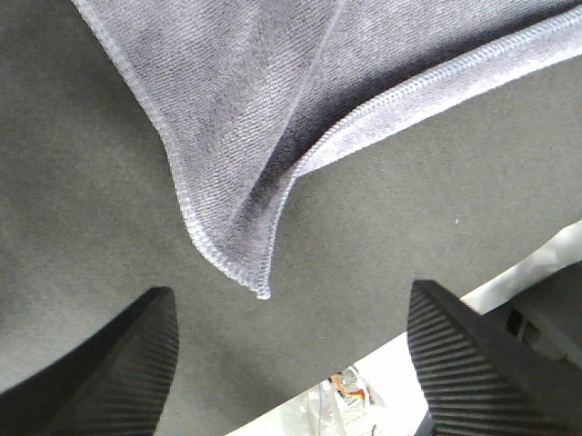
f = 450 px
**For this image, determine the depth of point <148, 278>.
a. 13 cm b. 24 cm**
b

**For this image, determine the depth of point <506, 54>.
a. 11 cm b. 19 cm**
b

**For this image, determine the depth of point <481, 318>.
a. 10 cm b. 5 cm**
a

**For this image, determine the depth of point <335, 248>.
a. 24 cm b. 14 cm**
a

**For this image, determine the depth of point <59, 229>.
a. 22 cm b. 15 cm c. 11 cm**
a

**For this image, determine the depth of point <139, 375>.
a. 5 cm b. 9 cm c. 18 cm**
b

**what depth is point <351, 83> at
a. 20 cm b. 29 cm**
a

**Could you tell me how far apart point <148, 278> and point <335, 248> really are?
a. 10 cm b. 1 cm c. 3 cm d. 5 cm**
a

